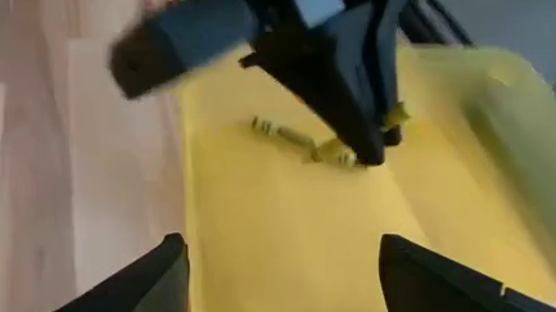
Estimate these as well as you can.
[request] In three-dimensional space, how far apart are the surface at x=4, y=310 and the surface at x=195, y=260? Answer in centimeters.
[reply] ~10.4 centimeters.
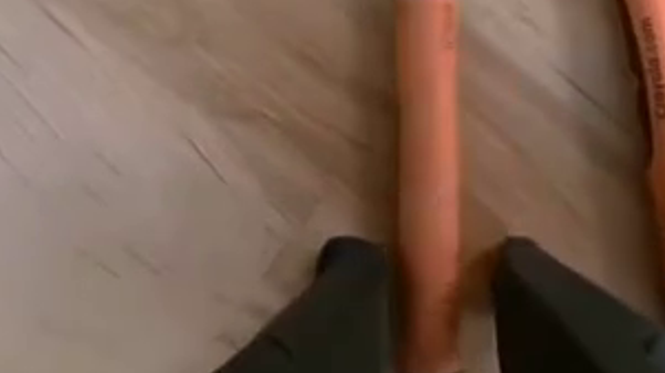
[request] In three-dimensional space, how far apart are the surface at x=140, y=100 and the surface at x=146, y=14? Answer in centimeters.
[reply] ~1.1 centimeters.
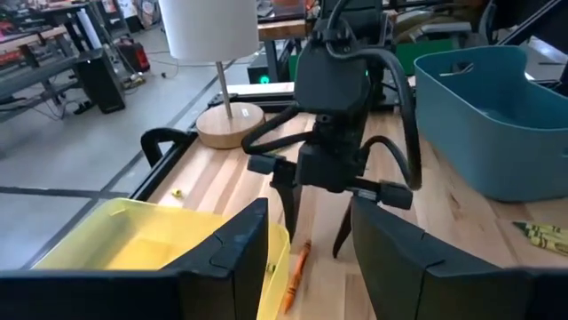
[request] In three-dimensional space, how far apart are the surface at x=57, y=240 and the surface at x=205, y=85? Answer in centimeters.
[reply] ~224.9 centimeters.
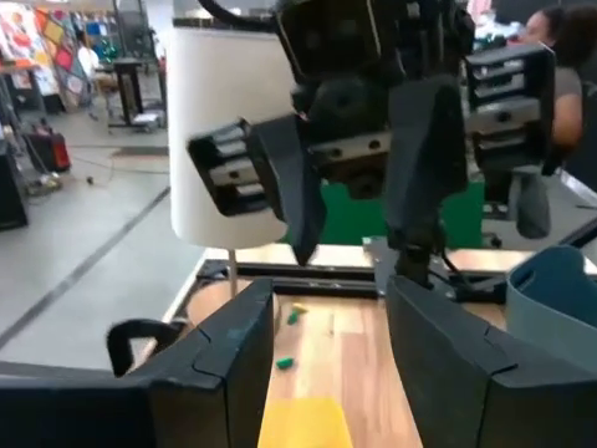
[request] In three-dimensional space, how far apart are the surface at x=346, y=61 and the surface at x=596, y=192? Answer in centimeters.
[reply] ~364.6 centimeters.
